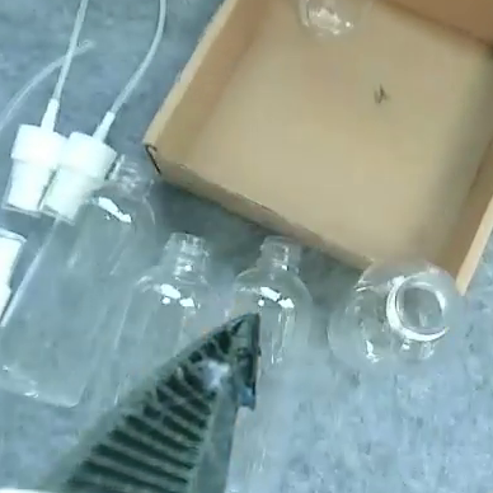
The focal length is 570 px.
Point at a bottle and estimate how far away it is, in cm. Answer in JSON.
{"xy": [50, 342], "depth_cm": 26.3}
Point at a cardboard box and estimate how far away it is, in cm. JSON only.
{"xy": [272, 126], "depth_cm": 29.6}
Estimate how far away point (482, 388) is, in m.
0.270
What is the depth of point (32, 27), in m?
0.302
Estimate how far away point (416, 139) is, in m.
0.299
